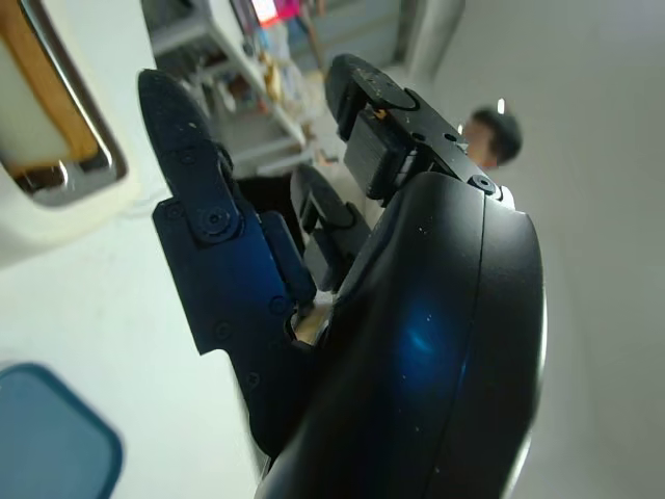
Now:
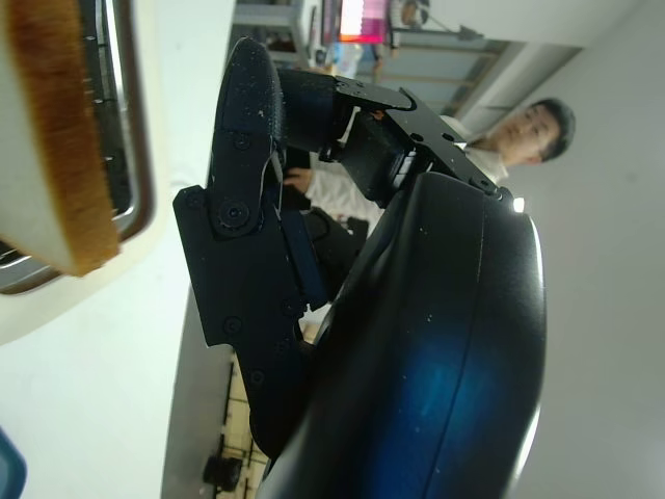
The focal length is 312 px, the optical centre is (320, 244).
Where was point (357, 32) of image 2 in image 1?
[273, 10]
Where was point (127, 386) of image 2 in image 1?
[186, 370]
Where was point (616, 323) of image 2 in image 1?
[632, 182]
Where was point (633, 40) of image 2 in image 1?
out of view
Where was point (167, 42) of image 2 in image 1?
[99, 74]
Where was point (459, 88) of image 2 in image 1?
[399, 24]
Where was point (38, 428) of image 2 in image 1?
[122, 410]
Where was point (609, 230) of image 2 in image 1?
[591, 97]
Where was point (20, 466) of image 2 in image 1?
[117, 442]
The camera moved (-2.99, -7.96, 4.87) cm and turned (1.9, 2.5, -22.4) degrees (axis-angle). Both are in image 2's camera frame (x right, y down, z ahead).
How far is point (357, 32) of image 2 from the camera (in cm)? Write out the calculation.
In image 1: (273, 10)
Lens distortion: small
Corrected for the turn = (273, 10) rotated by (-1.9, -2.5, 22.4) degrees = (350, 23)
Disparity in y = 23 - 32 = -9 px, too small to triangulate
Depth by eye ≈ 140.9 cm
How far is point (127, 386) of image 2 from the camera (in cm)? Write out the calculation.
In image 1: (186, 370)
Lens distortion: small
Corrected for the turn = (186, 370) rotated by (-1.9, -2.5, 22.4) degrees = (127, 319)
Disparity in y = 319 - 386 = -67 px
Pixels from centre = 319 - 244 = 75 px
Depth = (focal length · move down - pixels from centre · move ahead) / disparity = (312 · (-7.96) - 75 · 4.87) / (-67) = (-2483.52 - 365.25) / (-67) = -2848.77 / (-67) = 42.5 cm
